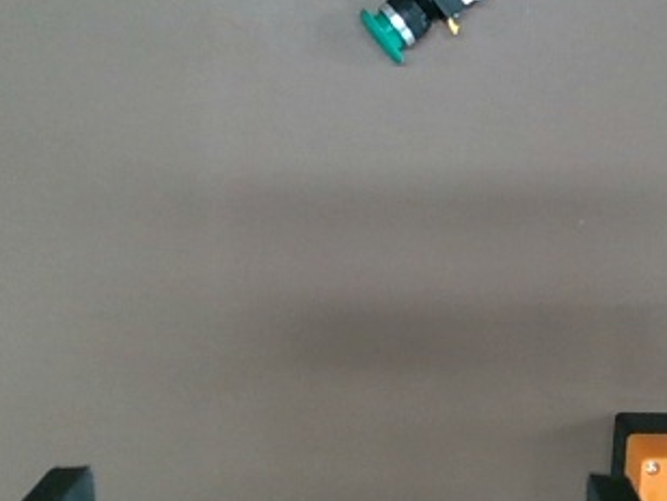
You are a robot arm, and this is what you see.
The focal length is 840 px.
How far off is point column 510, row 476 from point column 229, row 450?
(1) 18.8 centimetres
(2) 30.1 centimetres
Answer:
1
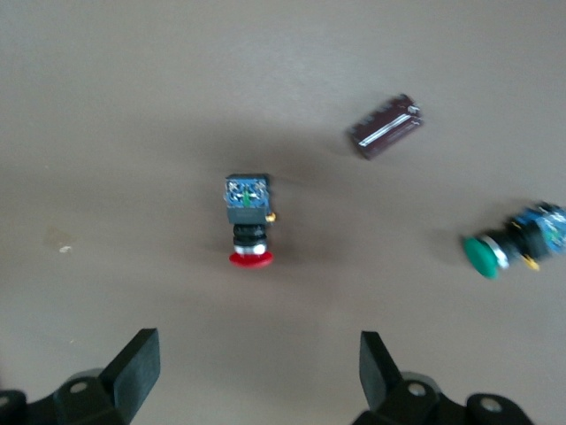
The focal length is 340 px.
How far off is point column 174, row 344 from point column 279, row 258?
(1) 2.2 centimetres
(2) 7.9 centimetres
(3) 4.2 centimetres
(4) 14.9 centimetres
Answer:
4
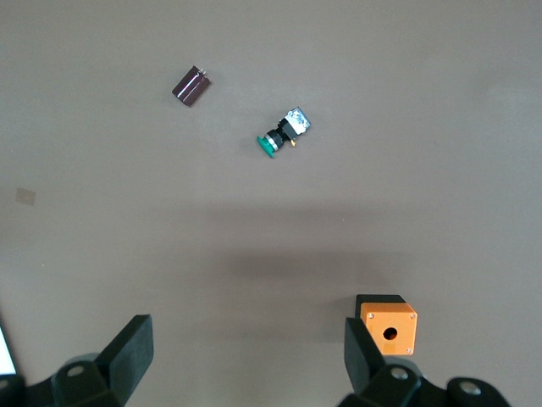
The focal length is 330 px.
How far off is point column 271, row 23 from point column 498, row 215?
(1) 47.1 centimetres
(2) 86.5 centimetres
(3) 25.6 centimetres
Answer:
1
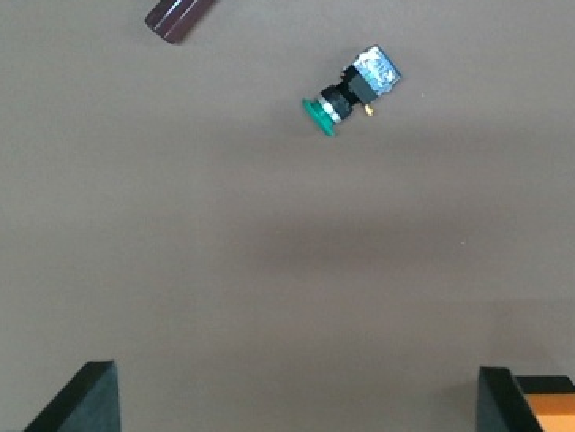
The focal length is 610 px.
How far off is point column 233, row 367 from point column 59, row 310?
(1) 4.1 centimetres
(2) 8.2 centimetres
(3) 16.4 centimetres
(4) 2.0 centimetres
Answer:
3
